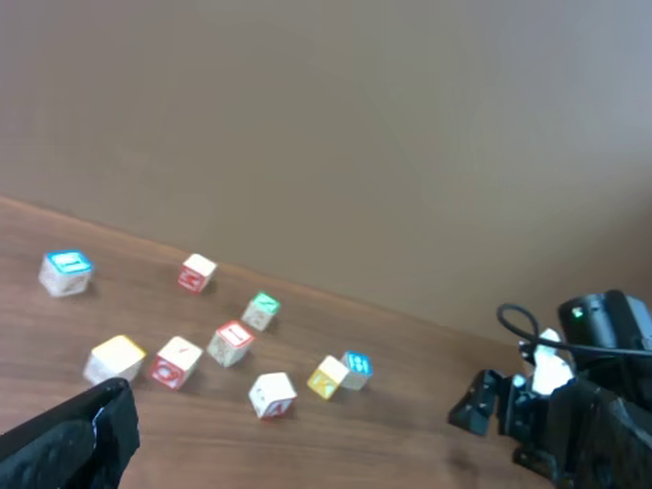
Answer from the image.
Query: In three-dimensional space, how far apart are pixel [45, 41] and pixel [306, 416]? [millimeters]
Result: It's about 460 millimeters.
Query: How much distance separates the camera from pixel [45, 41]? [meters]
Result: It's 0.450 meters away.
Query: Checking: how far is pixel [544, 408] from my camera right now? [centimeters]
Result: 42.3 centimeters or so.
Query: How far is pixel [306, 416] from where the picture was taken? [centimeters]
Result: About 46.5 centimeters from the camera.
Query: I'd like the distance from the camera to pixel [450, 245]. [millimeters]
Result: That's 685 millimeters.
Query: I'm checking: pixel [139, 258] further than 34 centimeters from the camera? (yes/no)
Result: yes
